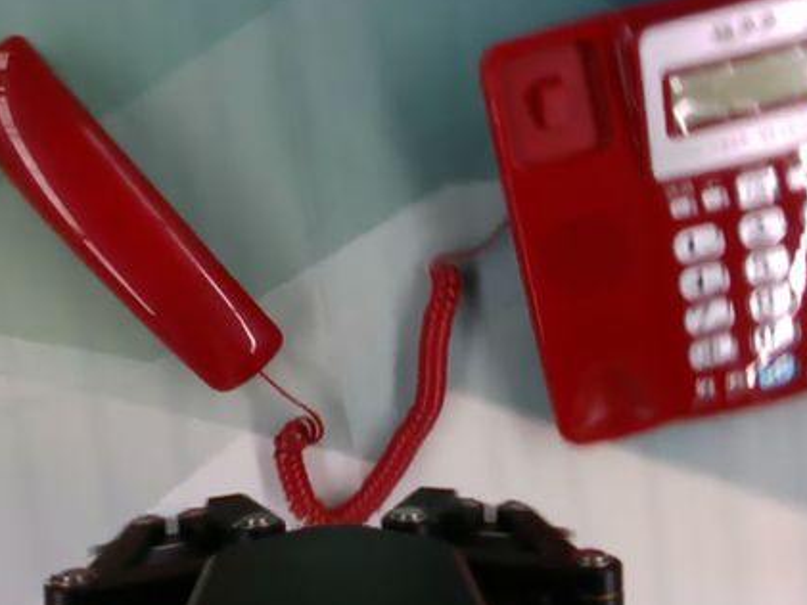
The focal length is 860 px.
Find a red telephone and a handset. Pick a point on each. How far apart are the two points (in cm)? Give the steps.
Red telephone: pixel (673, 106), depth ≈ 38.0 cm
Handset: pixel (66, 165), depth ≈ 40.2 cm
Gap across the image ≈ 27.4 cm
Depth gap = 40.2 - 38.0 = 2.2 cm
Distance = sqrt(gap across the image^2 + depth gap^2) = sqrt(27.4^2 + 2.2^2) = 27.5 cm
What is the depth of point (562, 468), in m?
0.45
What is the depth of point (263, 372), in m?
0.44
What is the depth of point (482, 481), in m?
0.45
